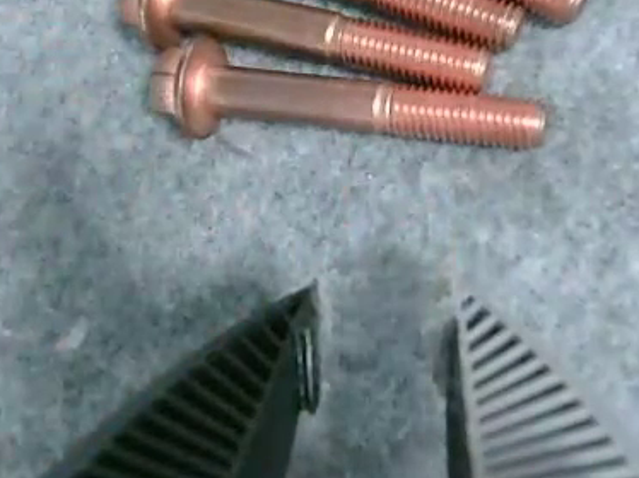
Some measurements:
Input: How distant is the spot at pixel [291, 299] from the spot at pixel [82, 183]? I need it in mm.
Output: 65 millimetres
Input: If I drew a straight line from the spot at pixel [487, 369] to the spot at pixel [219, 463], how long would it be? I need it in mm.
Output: 38 millimetres
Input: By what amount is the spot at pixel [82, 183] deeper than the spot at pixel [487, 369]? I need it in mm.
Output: 63 millimetres
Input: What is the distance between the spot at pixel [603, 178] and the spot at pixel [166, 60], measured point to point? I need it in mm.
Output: 83 millimetres
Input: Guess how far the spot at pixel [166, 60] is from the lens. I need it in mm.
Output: 147 millimetres
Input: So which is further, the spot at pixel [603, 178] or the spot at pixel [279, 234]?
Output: The spot at pixel [279, 234]
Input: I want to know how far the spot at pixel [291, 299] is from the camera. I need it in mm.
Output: 130 millimetres
